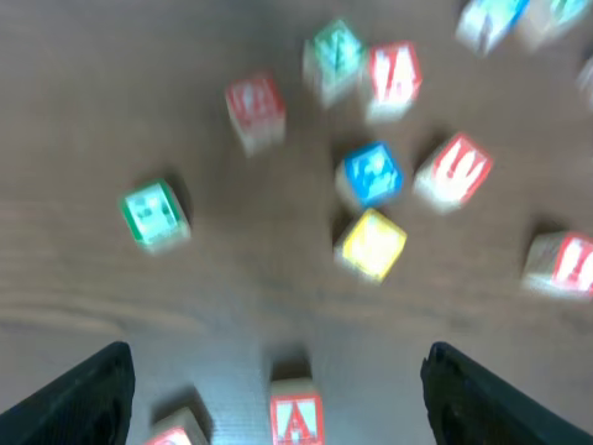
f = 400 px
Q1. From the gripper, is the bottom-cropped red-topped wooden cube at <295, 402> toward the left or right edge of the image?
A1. Right

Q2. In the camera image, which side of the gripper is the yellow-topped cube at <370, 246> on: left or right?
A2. Right

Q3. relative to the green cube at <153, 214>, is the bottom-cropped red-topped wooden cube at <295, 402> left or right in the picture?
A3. Right

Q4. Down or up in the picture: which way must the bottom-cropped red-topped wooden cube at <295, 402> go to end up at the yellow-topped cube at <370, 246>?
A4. Up

